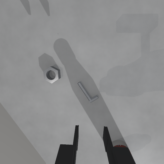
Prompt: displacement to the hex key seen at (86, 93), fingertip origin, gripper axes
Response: It needs 0.4 cm left, 0.9 cm up and 10.1 cm forward.

